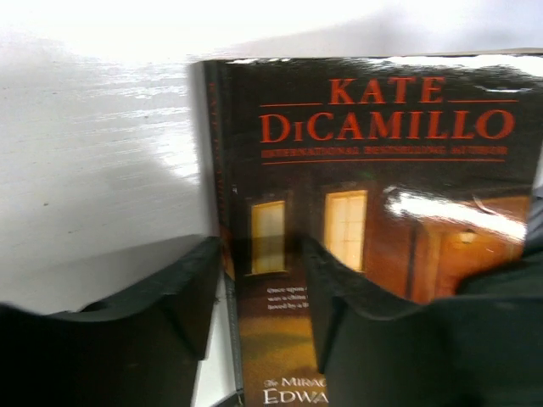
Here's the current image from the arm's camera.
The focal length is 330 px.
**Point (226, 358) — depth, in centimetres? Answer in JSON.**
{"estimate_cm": 18.1}

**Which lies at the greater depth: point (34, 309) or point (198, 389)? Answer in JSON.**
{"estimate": "point (198, 389)"}

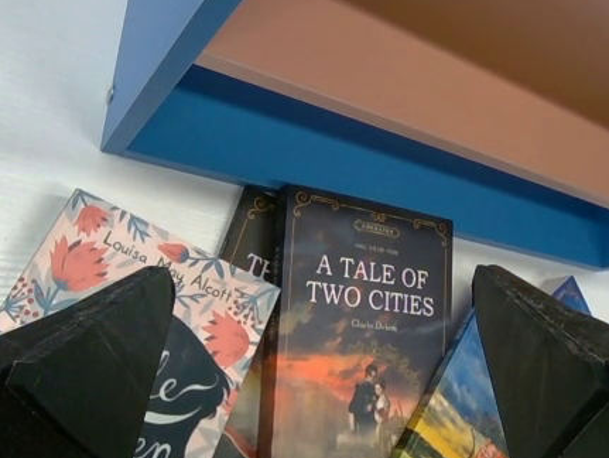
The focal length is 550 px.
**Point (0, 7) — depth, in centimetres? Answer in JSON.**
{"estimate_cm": 32.1}

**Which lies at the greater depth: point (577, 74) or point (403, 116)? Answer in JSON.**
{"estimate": "point (577, 74)"}

